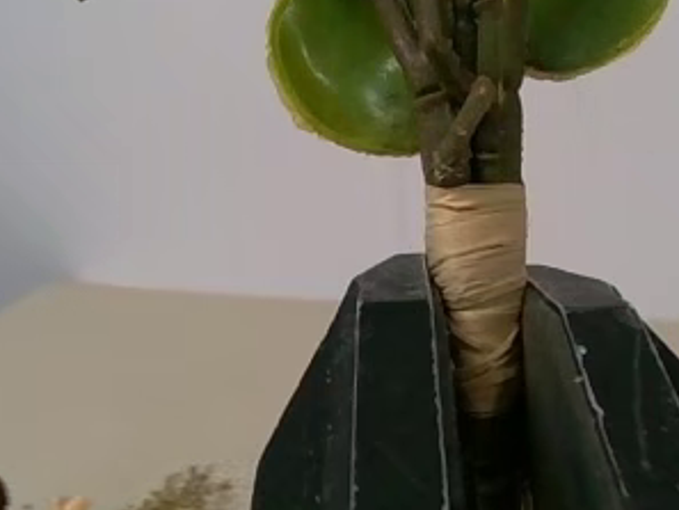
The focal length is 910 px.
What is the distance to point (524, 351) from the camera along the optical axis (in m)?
0.09

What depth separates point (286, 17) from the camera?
0.10m

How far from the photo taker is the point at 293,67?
10.1cm

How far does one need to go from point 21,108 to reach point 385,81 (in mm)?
836

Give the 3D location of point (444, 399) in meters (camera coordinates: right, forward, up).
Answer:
(0.008, 0.069, -0.011)

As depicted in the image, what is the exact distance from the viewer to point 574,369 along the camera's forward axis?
0.07 m

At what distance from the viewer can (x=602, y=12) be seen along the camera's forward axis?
0.10 metres

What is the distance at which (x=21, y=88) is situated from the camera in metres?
0.86

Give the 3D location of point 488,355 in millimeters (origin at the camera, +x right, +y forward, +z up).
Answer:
(14, 86, -10)

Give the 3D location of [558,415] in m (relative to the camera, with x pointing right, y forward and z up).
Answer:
(0.018, 0.072, -0.013)

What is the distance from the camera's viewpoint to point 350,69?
0.10 meters

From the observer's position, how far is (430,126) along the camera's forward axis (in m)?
0.09

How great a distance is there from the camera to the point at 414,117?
9.7 centimetres
